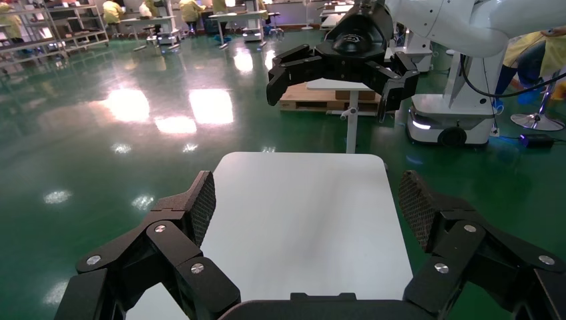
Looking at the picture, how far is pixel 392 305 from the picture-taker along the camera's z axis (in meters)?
0.071

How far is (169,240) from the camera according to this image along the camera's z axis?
0.330 ft

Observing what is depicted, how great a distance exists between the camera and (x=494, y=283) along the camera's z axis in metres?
0.099

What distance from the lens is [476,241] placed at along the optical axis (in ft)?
0.310

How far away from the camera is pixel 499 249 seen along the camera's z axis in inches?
3.95

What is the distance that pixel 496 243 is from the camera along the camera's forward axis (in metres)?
0.101

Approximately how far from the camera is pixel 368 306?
7.1 centimetres
